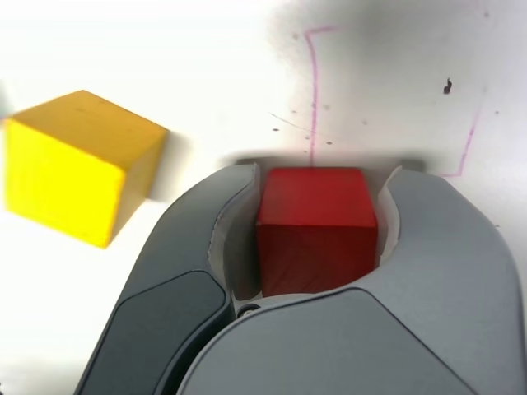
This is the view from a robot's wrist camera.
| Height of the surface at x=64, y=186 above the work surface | 4.1 cm |
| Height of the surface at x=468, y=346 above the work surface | 9.5 cm |
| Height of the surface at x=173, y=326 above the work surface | 9.1 cm |
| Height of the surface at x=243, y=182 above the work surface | 3.7 cm |
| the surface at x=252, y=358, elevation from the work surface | 9.9 cm |
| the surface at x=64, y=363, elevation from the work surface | 0.0 cm |
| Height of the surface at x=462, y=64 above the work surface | 0.0 cm |
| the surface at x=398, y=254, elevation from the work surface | 7.4 cm |
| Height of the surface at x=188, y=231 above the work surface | 6.3 cm |
